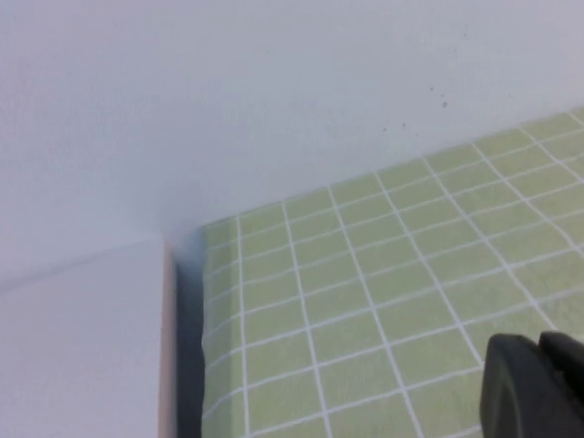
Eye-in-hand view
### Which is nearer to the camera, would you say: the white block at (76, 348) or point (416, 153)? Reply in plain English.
Pretty sure it's the white block at (76, 348).

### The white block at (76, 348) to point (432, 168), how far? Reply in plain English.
Around 14.5 inches, point to point.

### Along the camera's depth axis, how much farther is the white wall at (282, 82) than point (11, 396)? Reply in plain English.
Around 3.4 inches, I think.

